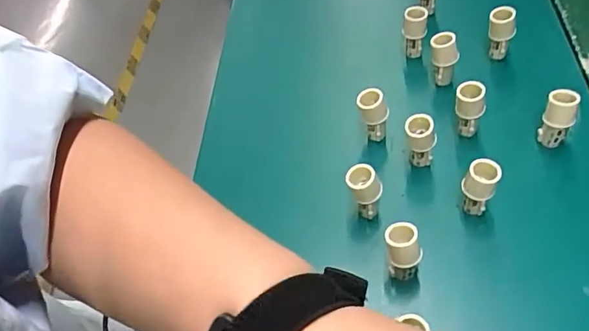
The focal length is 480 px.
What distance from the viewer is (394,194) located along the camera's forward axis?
0.37 meters

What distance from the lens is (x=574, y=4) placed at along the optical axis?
1.411 ft

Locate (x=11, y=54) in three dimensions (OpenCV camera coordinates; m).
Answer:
(-0.133, -0.052, 0.230)

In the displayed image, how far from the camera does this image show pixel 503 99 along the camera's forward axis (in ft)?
1.25

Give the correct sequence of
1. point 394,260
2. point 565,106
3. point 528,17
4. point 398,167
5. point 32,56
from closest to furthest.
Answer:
point 32,56, point 394,260, point 565,106, point 398,167, point 528,17

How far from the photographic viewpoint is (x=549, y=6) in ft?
1.40

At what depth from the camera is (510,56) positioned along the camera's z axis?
397mm

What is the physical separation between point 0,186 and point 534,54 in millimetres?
373

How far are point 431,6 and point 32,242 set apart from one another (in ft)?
1.22

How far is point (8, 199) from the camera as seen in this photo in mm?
218

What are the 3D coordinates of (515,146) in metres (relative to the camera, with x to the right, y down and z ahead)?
(0.162, -0.014, 0.356)

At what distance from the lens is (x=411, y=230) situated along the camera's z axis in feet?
0.92

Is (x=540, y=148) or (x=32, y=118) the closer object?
(x=32, y=118)

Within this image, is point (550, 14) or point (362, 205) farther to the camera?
point (550, 14)

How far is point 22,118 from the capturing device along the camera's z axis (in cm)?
22.1

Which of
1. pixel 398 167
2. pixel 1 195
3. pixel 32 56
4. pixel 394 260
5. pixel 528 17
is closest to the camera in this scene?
pixel 1 195

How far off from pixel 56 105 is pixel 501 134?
299 mm

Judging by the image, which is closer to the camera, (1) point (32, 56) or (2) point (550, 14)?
(1) point (32, 56)

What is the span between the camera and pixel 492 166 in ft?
0.98

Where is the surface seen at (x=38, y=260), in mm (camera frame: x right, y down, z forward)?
(-127, 47, 240)

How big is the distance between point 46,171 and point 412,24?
294 millimetres

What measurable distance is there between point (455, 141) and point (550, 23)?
0.482ft
